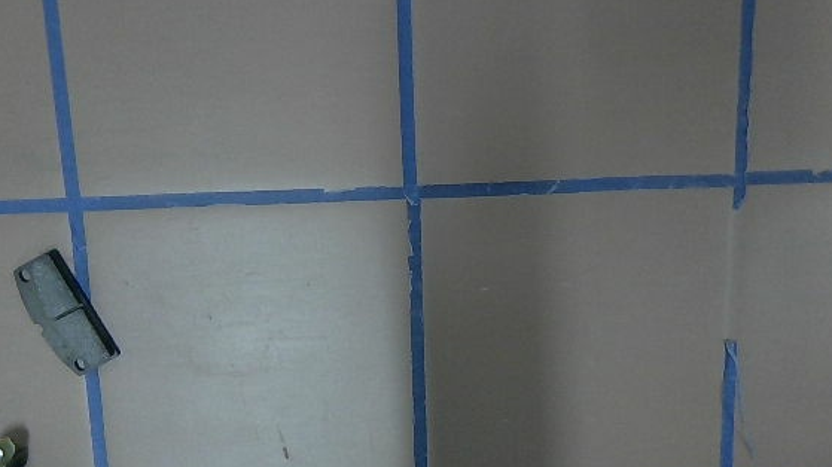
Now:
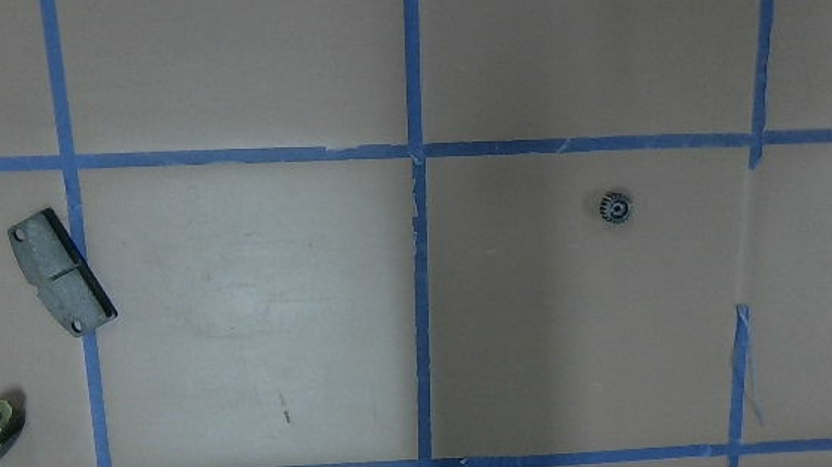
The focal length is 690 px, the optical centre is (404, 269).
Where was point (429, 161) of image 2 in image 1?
[423, 202]
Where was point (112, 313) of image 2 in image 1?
[114, 351]
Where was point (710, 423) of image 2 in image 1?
[701, 457]
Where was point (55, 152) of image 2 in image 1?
[61, 195]
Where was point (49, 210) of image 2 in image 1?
[55, 251]
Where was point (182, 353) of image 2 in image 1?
[182, 390]
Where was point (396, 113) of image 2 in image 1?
[392, 157]
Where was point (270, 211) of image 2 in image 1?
[269, 252]
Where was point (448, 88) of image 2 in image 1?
[442, 133]
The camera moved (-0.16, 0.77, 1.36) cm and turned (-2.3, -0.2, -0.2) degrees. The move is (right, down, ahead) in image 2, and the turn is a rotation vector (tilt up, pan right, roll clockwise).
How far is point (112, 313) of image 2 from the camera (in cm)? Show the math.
Same point in image 1: (114, 351)
Lens distortion: small
With the camera's turn undone = (114, 351) rotated by (2.3, 0.2, 0.2) degrees = (118, 322)
Disparity in y = 322 - 313 = 9 px, too small to triangulate
Depth ≈ 49.2 cm
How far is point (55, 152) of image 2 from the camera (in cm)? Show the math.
Same point in image 1: (61, 195)
Lens distortion: small
With the camera's turn undone = (61, 195) rotated by (2.3, 0.2, 0.2) degrees = (63, 166)
Disparity in y = 166 - 152 = 14 px
Pixels from centre = 166 - 269 = -103 px
Depth = (focal length * move down - pixels from centre * move ahead) / disparity = (690 * 0.77 - (-103) * 1.36) / 14 = (531.3 - (-140.08)) / 14 = 671.38 / 14 = 48.0 cm
